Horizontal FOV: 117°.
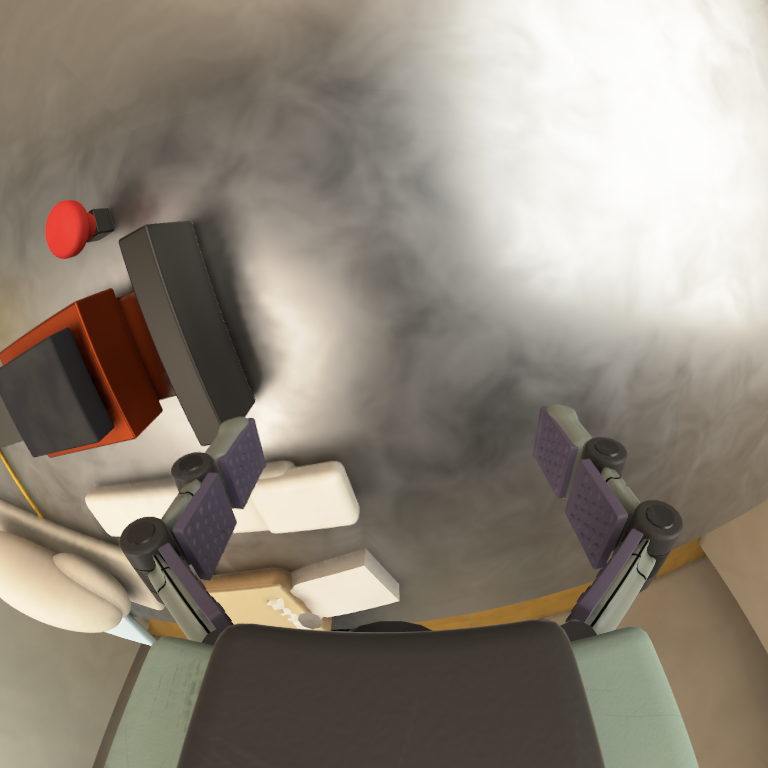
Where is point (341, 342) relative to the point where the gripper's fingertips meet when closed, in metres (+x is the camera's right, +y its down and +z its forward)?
(-0.034, -0.048, 0.110)

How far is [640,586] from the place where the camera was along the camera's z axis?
6.3 centimetres

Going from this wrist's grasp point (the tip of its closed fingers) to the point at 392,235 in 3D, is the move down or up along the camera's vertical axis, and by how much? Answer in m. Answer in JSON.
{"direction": "up", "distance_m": 0.111}

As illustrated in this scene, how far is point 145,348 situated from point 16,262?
0.653ft

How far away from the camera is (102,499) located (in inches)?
11.45

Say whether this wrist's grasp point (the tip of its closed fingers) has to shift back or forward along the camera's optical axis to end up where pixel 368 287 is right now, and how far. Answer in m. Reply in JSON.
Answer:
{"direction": "forward", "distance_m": 0.094}

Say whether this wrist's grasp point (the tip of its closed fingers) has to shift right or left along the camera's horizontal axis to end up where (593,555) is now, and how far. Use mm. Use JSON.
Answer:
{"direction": "right", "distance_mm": 54}

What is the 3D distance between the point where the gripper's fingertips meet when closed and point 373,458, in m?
0.155

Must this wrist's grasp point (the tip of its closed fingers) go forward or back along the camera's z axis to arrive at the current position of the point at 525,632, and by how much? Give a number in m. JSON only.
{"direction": "back", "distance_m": 0.114}

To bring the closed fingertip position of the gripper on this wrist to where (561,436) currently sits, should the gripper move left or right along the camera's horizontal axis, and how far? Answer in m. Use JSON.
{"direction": "right", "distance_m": 0.053}

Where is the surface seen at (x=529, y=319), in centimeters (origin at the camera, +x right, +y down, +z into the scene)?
(9.9, -4.4, 23.9)

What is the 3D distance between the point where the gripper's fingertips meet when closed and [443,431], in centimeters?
14.4

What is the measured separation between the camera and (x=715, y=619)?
4.200 ft

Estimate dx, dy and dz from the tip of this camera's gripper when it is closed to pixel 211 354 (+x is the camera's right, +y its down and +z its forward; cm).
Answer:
(-11.3, -3.8, 7.9)

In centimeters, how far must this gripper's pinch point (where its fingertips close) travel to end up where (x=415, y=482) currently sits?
17.1

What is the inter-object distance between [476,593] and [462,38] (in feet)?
1.639

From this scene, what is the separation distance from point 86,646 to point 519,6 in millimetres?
3061

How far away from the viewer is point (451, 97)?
0.180 metres

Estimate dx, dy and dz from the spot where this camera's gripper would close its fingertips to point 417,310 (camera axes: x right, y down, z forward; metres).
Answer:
(0.016, -0.067, 0.100)

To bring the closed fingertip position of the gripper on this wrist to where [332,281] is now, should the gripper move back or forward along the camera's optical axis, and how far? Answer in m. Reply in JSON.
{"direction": "forward", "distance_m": 0.093}
